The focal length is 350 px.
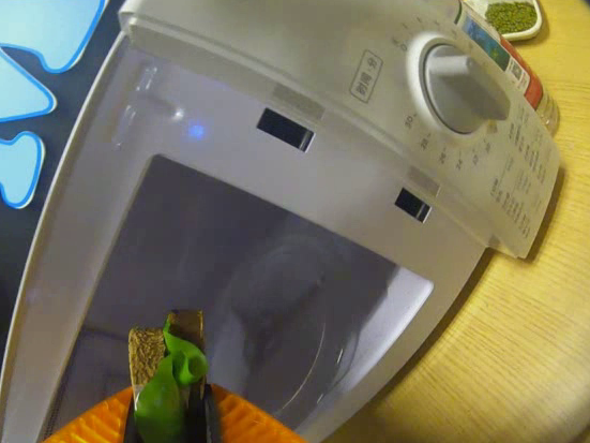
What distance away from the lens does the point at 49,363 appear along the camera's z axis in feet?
0.430

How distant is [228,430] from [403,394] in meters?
0.160

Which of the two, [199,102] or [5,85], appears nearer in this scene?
[199,102]

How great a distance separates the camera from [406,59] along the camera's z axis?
10.1cm

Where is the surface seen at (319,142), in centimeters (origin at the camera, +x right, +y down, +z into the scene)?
(1.1, -3.4, 13.2)

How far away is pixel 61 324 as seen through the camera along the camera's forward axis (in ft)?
0.422

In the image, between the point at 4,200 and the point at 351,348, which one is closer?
the point at 351,348

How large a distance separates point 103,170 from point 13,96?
367mm

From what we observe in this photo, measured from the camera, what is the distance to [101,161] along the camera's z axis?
11.3 centimetres

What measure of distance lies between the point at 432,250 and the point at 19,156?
1.505ft

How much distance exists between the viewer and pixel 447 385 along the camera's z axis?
184mm

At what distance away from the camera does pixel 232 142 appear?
0.410ft

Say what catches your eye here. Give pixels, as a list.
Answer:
- single round glass turntable (291, 333)
- wooden worktop (559, 323)
- sandwich (163, 377)

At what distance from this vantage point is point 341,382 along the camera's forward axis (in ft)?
0.671

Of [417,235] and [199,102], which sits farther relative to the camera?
[417,235]

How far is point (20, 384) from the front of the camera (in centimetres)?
12.7

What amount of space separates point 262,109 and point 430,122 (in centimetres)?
6.1

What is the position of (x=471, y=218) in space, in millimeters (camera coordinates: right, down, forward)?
(92, -4, 164)
